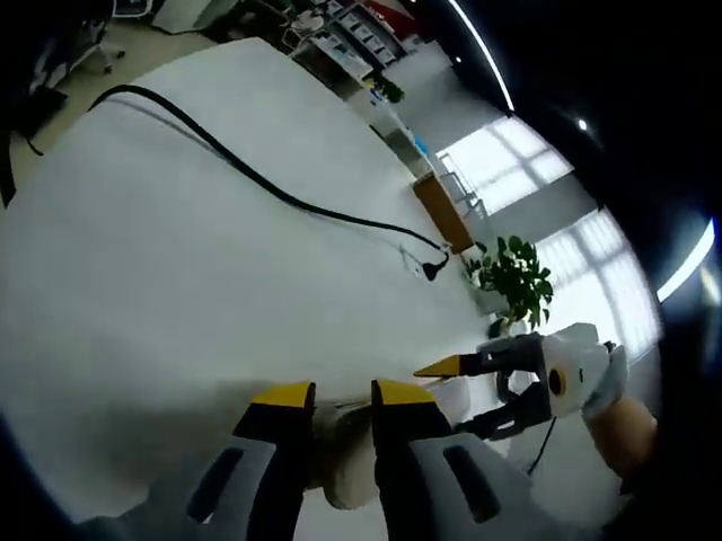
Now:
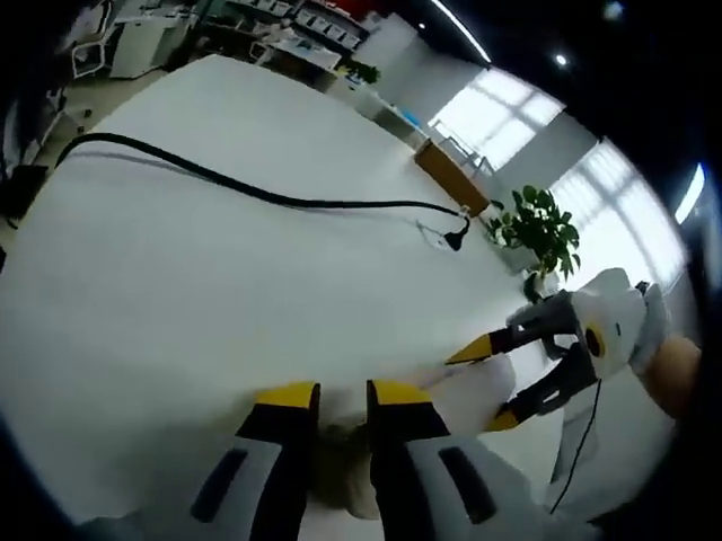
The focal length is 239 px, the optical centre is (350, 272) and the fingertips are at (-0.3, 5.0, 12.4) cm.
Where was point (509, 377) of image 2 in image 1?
[465, 402]
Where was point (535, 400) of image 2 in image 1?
[490, 425]
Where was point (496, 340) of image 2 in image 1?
[465, 363]
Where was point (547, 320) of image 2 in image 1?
[515, 355]
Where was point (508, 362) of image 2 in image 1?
[466, 389]
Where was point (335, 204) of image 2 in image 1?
[332, 214]
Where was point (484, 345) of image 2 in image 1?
[453, 365]
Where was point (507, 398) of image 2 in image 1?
[462, 419]
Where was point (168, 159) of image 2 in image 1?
[196, 130]
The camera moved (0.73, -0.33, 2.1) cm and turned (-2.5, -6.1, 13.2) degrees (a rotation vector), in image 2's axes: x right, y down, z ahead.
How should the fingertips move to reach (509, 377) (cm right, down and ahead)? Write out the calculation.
Same point in image 1: (465, 402)
Lens distortion: too large to triangulate
Estimated depth ≈ 20.5 cm
Right of the camera ≈ 17.8 cm
Down from the camera ≈ 11.8 cm
Offset = (right, down, depth) − fingertips = (17.8, 11.8, 20.5) − (-0.3, 5.0, 12.4) = (18.1, 6.8, 8.1) cm
Between the fingers? no
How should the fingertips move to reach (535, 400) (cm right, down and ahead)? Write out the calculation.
Same point in image 1: (490, 425)
Lens distortion: too large to triangulate
Estimated depth ≈ 14.1 cm
Right of the camera ≈ 16.5 cm
Down from the camera ≈ 11.5 cm
Offset = (right, down, depth) − fingertips = (16.5, 11.5, 14.1) − (-0.3, 5.0, 12.4) = (16.8, 6.5, 1.7) cm
Between the fingers? no
